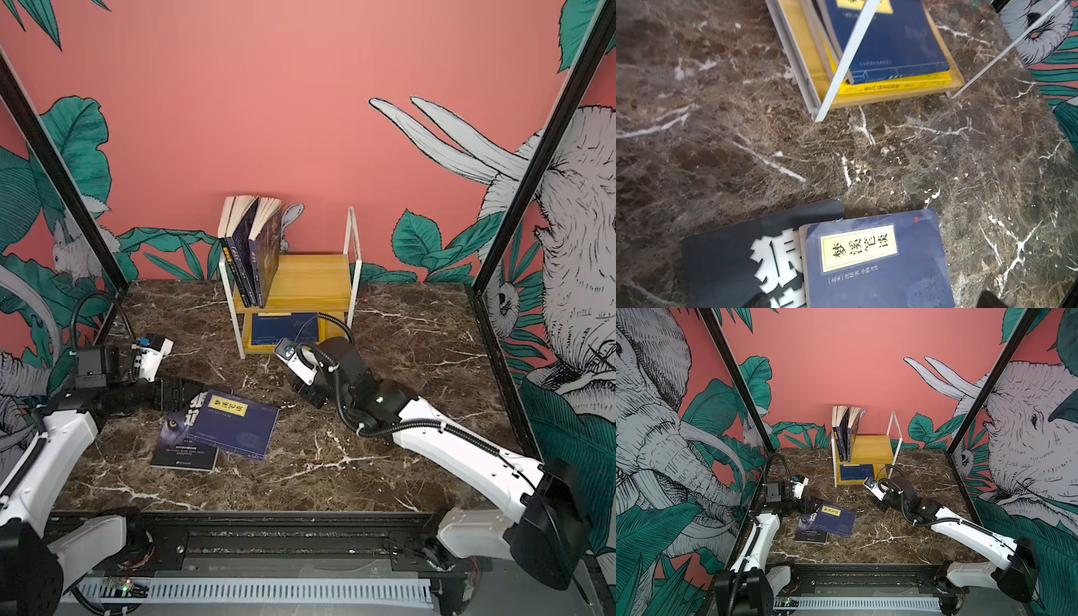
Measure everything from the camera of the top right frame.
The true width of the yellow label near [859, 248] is 3.1 cm.
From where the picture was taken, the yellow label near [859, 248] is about 23.2 cm away.
